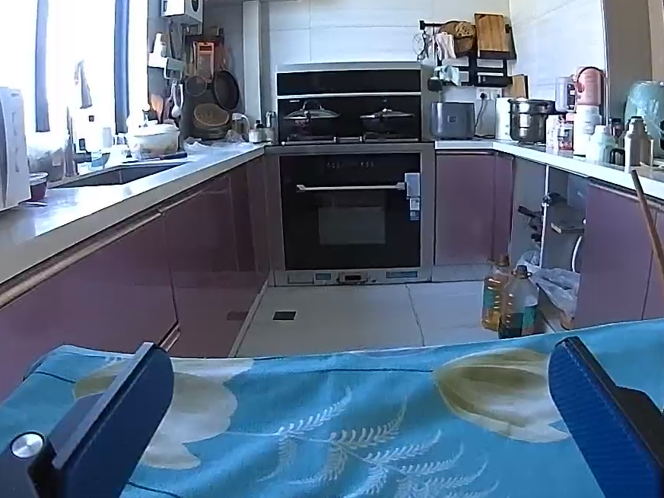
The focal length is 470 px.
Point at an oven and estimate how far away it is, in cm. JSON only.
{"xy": [357, 220], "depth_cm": 254.7}
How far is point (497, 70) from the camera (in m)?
2.89
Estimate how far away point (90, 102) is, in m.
1.23
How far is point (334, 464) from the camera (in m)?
0.29
